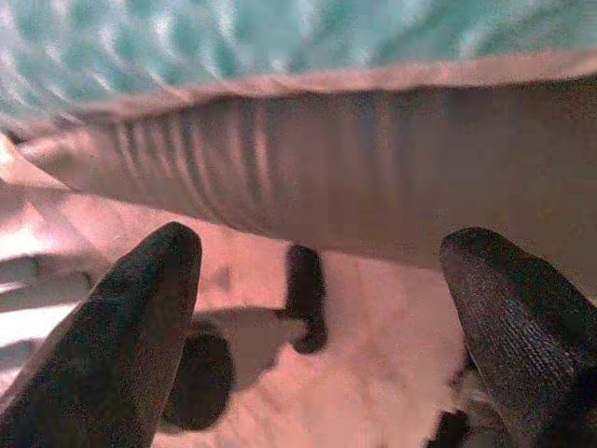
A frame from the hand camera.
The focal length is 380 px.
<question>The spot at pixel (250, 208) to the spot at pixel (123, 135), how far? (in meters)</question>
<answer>The distance is about 0.093 m.</answer>
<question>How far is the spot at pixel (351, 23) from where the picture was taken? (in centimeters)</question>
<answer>10.2 cm or so.</answer>
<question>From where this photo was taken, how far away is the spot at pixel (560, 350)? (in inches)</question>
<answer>2.3 in from the camera.</answer>
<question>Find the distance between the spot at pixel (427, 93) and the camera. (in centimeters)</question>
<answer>The spot at pixel (427, 93) sits about 14.5 cm away.</answer>
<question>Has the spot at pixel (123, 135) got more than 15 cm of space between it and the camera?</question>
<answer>yes</answer>
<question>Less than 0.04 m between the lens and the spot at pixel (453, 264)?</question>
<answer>no</answer>
